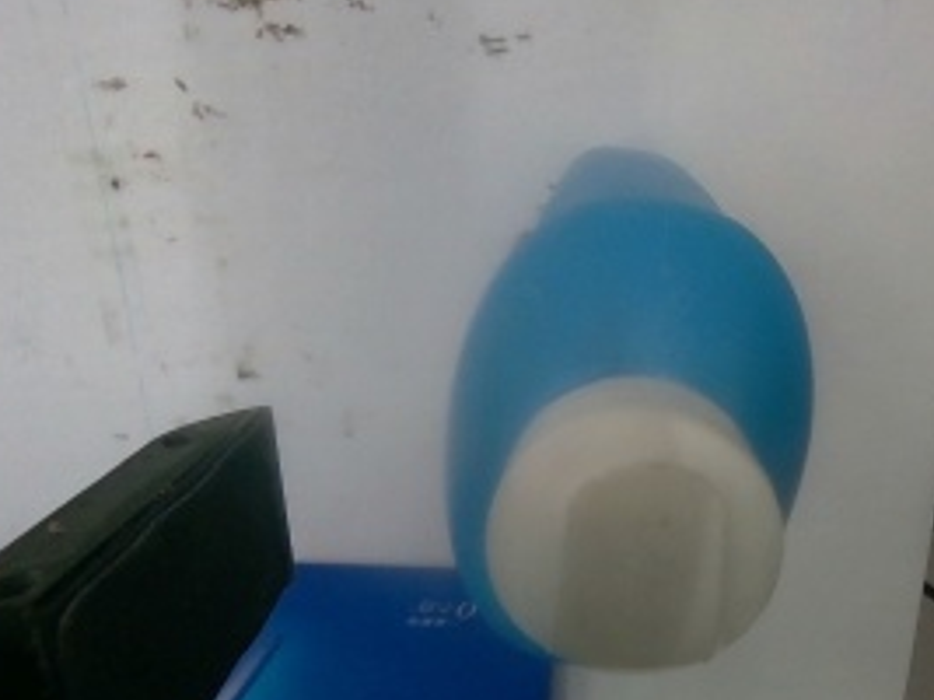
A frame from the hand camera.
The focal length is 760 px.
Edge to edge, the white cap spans 3.1 centimetres.
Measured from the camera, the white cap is 7.7 centimetres away.
